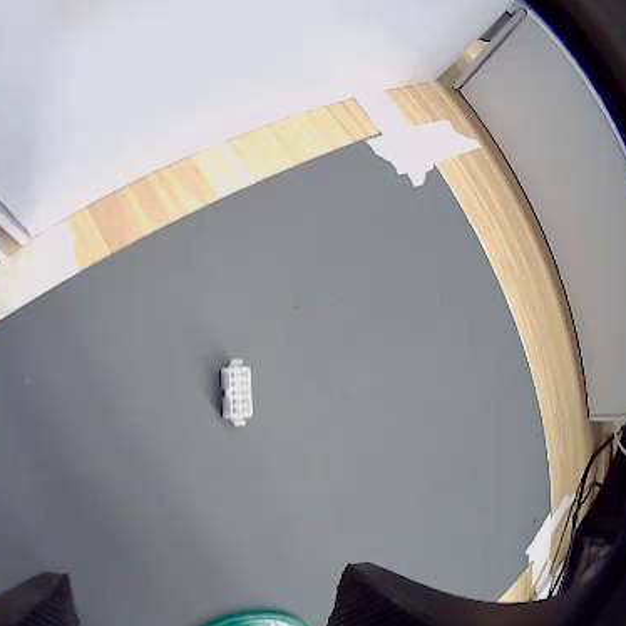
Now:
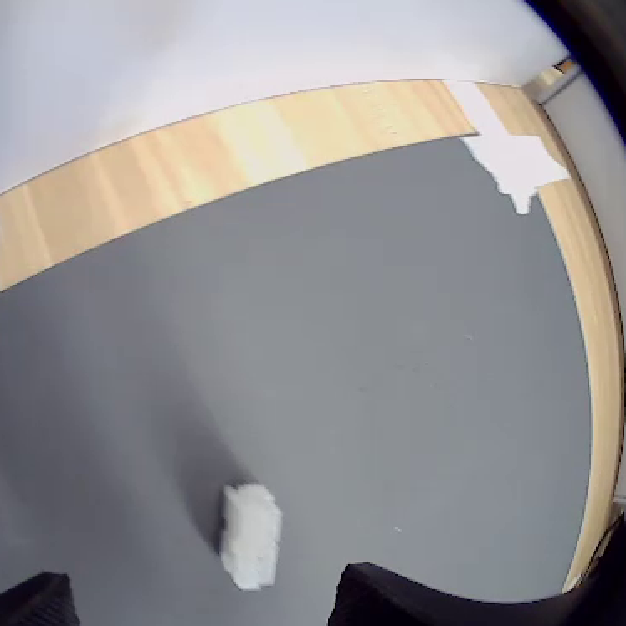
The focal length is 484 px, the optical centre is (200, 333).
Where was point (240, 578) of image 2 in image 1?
[237, 418]
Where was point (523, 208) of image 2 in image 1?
[419, 181]
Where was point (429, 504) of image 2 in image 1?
[361, 383]
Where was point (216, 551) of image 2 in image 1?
[220, 410]
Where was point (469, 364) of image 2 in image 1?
[375, 290]
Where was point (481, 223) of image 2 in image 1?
[380, 199]
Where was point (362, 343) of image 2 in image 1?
[295, 281]
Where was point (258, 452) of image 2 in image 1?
[240, 348]
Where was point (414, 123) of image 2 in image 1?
[327, 138]
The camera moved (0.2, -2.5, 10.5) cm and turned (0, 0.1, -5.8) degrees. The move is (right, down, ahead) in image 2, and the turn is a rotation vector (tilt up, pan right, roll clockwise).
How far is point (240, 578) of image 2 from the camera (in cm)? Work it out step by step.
In image 1: (237, 418)
Lens distortion: too large to triangulate
Depth: about 10.9 cm
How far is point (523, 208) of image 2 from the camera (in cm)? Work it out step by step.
In image 1: (419, 181)
Lens distortion: too large to triangulate
Depth: about 15.5 cm
